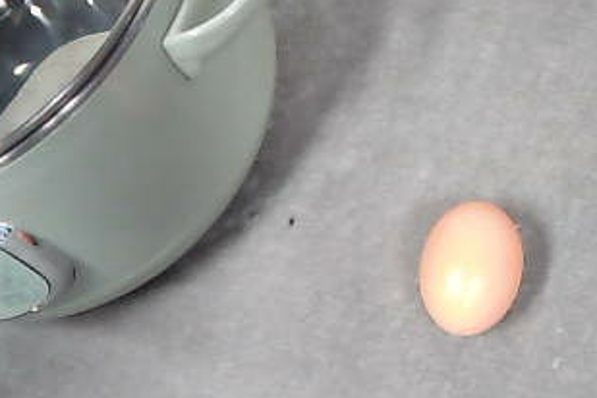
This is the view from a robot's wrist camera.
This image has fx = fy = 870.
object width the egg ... 4.4 centimetres.
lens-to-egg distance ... 35.7 centimetres.
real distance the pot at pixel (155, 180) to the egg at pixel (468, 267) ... 13.7 centimetres.
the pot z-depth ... 37.2 centimetres.
